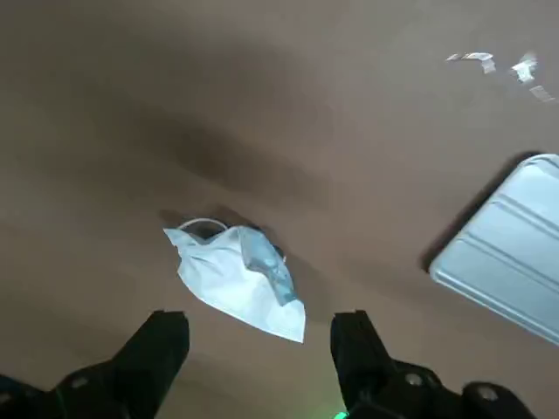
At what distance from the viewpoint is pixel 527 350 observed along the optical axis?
37.7cm

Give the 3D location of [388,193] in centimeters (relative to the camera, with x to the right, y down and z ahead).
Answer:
(10.0, -1.9, 31.8)

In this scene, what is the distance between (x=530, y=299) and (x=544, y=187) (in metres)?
0.125

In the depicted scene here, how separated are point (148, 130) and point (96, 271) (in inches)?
7.93

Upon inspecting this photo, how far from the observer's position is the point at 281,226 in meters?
0.349

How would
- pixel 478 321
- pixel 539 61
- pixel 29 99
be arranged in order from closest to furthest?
1. pixel 539 61
2. pixel 29 99
3. pixel 478 321

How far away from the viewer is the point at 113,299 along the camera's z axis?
42.8cm

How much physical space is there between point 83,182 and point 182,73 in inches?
6.51

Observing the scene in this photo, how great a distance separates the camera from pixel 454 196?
31.1 centimetres

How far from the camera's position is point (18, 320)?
472mm

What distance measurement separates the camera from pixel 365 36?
0.866ft

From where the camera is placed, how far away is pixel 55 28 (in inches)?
11.49

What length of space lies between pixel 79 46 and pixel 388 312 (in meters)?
0.405

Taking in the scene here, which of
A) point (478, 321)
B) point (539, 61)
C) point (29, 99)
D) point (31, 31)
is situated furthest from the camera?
point (478, 321)

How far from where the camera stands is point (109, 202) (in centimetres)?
36.4

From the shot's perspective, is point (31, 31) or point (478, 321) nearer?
point (31, 31)

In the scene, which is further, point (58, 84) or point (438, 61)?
point (58, 84)

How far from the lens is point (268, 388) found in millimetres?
465

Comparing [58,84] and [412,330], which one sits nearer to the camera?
[58,84]

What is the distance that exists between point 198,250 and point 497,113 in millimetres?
290

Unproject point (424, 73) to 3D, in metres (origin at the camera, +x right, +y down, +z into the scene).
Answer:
(0.115, -0.112, 0.270)

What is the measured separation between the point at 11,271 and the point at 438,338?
1.753ft

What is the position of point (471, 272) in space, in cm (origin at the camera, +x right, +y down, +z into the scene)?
(19.1, 6.1, 34.0)
